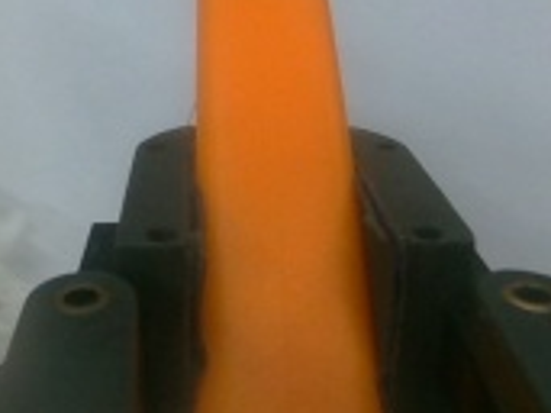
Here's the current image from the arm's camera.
The distance between the lens and the orange handle at <272, 179> is 9.0 centimetres.
The offset in depth of pixel <546, 185> relative to pixel <265, 175> is 12.8 centimetres.
From where the picture was taken, pixel <339, 314> is about 8.3 centimetres away.
Comparing how far pixel <62, 37> and pixel <214, 175> are from the camera, the nearer is pixel <214, 175>.
